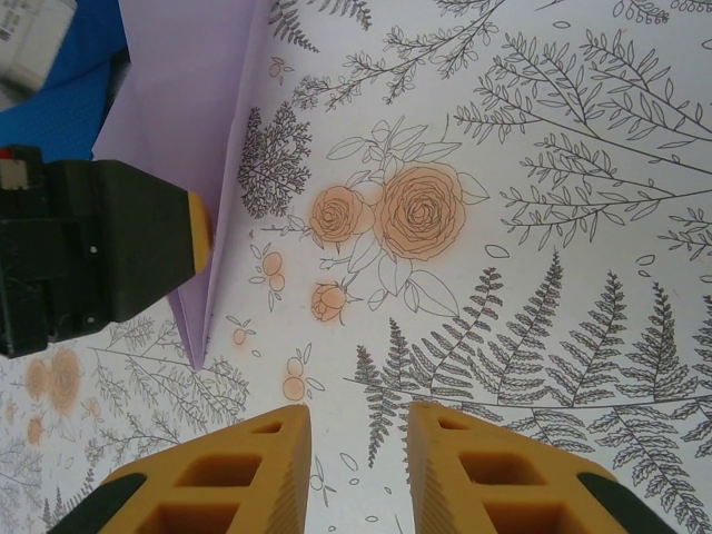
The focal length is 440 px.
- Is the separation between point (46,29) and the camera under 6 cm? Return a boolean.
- false
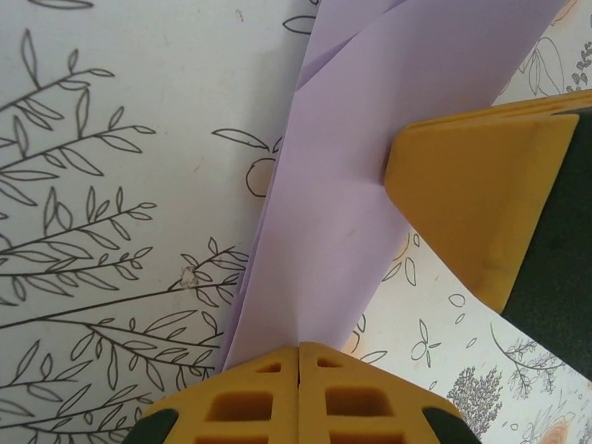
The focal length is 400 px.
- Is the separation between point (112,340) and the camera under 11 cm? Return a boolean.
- true
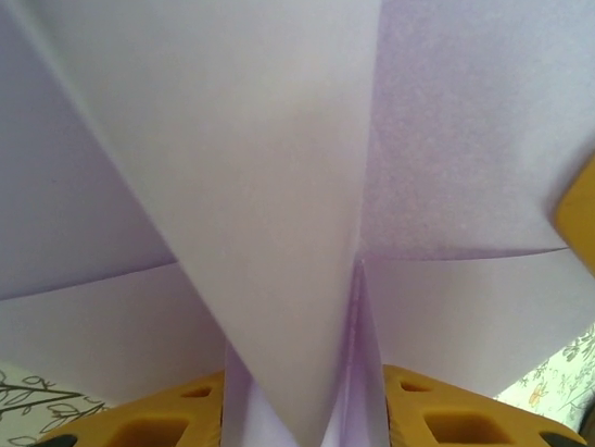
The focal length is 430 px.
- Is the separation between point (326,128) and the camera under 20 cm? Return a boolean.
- true
